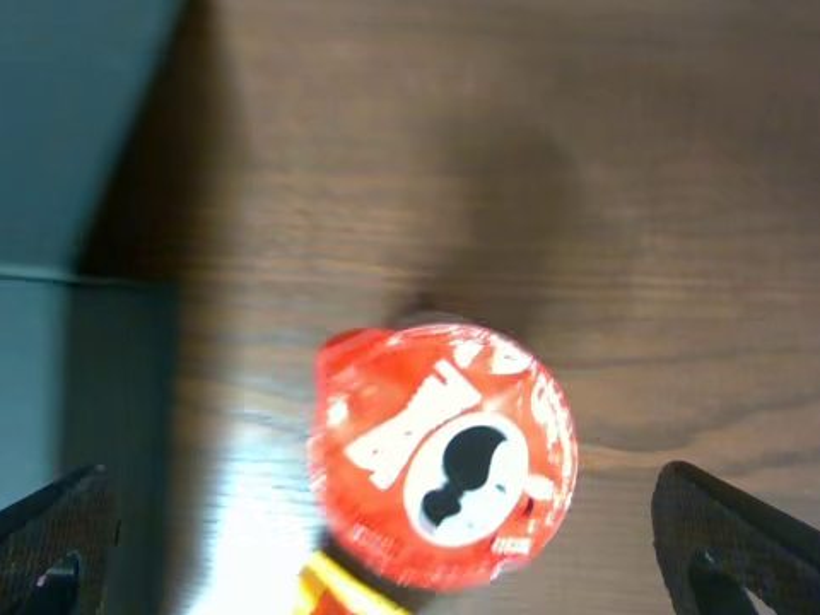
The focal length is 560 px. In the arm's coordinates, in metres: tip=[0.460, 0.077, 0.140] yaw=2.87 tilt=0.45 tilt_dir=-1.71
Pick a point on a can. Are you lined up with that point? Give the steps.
Can: at (448, 451)
Going straight down, the gripper lands at: (388, 440)
Gap right in the picture ≈ 0.015 m
Gap up in the picture ≈ -0.003 m
Picture right, in the arm's axes = (cos(yaw), sin(yaw)) = (cos(2.87), sin(2.87)) = (-0.963, 0.268)
Picture up, in the arm's axes = (-sin(yaw), cos(yaw)) = (-0.268, -0.963)
Move = gap right × picture right + gap up × picture up = 0.015 × (-0.963, 0.268) + (-0.003) × (-0.268, -0.963) = (-0.014, 0.007) m
New position = tip + move = (0.460, 0.077) + (-0.014, 0.007) = (0.446, 0.084) m
Distance to move = √((-0.014)² + 0.007²) = 0.016 m
Lined up (within 0.02 m)? 0.016 < 0.02, so yes
